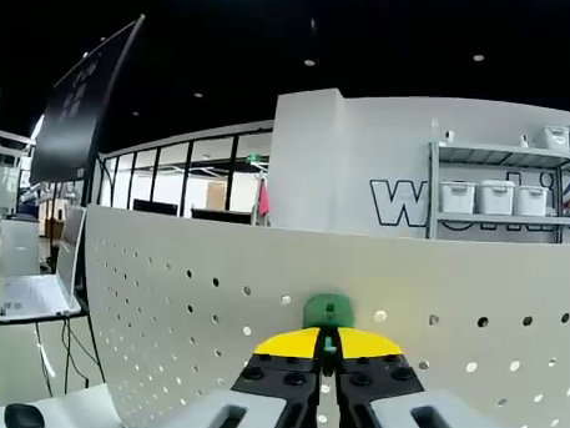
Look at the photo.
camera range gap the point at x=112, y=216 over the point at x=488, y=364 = 155 mm
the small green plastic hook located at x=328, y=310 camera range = 120 mm
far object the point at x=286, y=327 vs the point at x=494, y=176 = The point at x=494, y=176
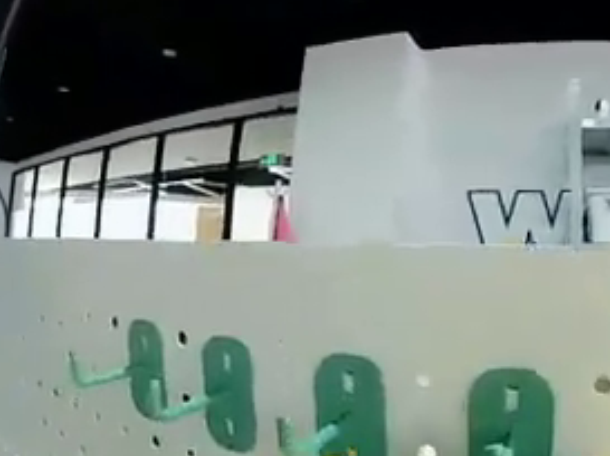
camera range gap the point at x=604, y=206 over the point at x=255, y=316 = 1514 mm
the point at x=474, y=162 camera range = 2534 mm
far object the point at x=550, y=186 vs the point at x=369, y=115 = The point at x=369, y=115
